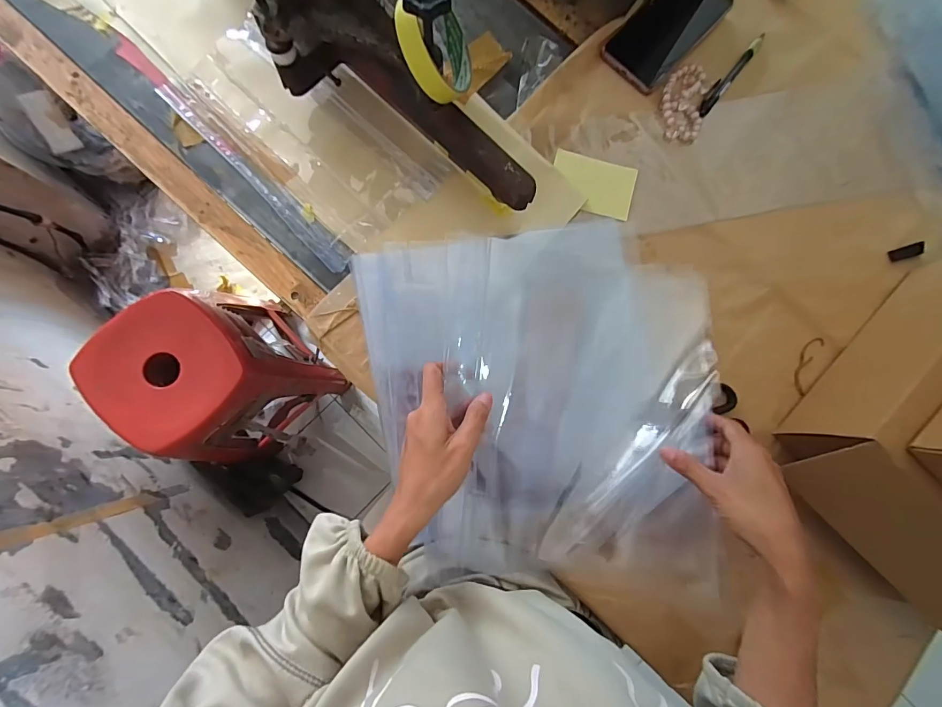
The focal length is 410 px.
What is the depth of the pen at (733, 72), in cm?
49.0
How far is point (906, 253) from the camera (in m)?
0.47
